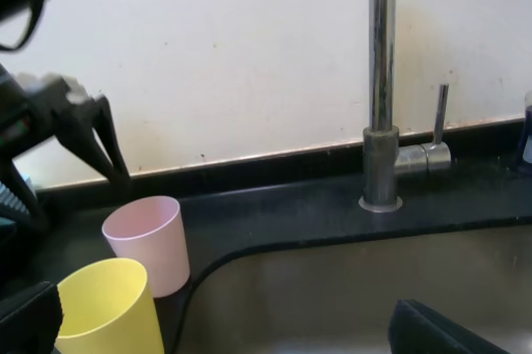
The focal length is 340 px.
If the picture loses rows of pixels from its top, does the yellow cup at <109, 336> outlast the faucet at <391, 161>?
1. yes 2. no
1
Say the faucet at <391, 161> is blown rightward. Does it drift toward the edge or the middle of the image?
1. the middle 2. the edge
2
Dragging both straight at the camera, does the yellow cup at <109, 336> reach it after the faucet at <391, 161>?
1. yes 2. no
2
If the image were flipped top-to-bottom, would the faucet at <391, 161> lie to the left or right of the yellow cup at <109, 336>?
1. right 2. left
1
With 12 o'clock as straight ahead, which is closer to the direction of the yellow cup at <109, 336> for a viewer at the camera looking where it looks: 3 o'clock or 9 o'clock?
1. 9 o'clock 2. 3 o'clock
1
